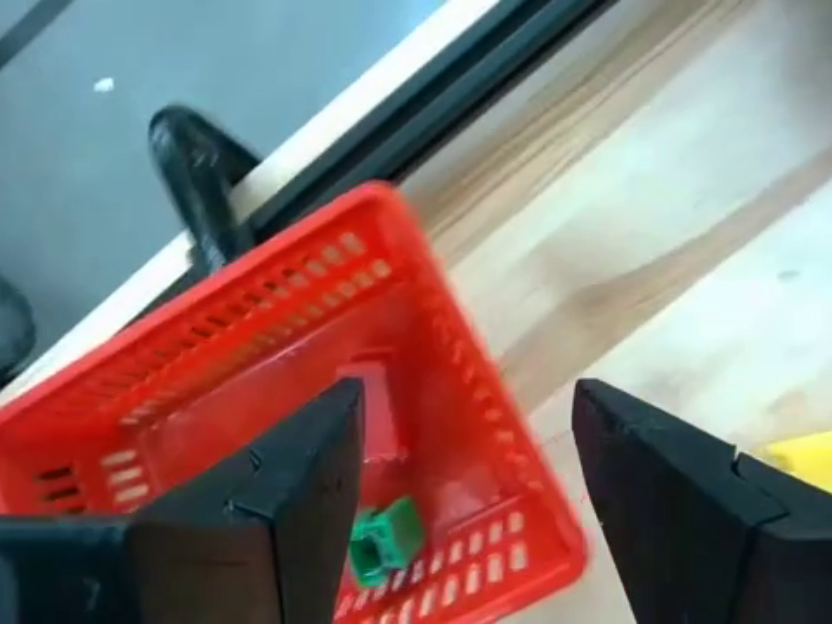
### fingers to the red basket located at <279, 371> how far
0.118 m

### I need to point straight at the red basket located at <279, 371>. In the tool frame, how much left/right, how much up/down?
left by 0.063 m, down by 0.035 m

